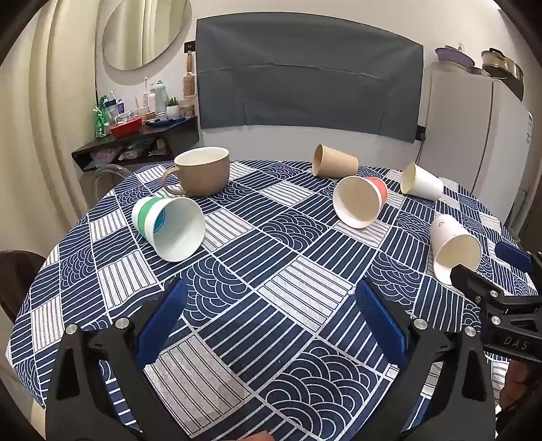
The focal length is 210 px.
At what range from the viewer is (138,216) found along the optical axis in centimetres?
22.2

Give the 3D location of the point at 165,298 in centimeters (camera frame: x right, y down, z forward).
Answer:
(-4.9, 3.6, 8.4)

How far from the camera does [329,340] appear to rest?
0.519ft

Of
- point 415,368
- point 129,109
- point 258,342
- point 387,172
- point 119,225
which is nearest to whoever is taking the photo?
point 415,368

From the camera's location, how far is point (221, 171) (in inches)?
13.31

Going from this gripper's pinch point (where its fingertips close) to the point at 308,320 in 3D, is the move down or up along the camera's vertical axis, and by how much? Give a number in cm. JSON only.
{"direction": "down", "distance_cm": 5.7}

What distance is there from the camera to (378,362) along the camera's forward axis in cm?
13.4

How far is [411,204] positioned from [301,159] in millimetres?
746

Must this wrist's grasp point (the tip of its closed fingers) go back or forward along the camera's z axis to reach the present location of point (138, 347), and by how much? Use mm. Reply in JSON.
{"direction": "back", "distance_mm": 75}

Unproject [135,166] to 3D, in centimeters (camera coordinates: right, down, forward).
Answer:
(-62.6, -25.4, 79.7)

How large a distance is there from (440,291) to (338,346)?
0.160m

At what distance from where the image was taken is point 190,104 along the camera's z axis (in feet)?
2.829

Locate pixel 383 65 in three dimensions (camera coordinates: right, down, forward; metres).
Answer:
(0.567, -0.778, 0.709)

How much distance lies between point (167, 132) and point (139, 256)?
64.3 cm

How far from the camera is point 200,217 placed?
24.9cm

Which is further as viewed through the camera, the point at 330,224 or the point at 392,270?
the point at 330,224

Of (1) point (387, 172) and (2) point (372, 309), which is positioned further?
(1) point (387, 172)

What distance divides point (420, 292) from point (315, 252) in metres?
0.144

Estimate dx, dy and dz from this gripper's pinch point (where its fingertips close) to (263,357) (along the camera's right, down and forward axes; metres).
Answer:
(-0.006, 0.078, 0.015)

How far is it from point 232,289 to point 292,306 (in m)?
0.063

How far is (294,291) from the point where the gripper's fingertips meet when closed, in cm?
8.6

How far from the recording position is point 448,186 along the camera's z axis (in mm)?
464

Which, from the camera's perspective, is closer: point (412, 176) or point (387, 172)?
point (412, 176)

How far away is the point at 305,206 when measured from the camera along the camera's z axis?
33.9cm

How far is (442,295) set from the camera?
0.181 m

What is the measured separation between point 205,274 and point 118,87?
1.243 meters

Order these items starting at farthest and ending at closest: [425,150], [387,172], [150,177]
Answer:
[425,150] → [387,172] → [150,177]
